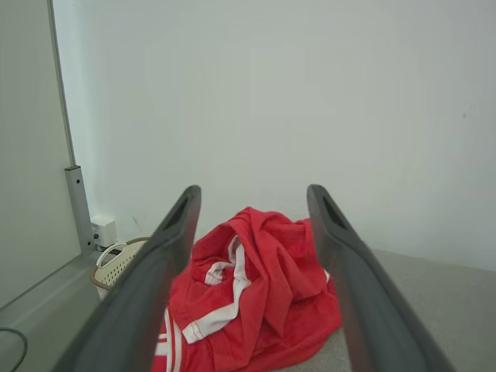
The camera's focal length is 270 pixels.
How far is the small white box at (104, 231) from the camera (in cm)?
84.4
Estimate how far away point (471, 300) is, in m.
0.332
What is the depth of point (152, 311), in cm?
6.7
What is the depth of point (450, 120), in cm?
49.7
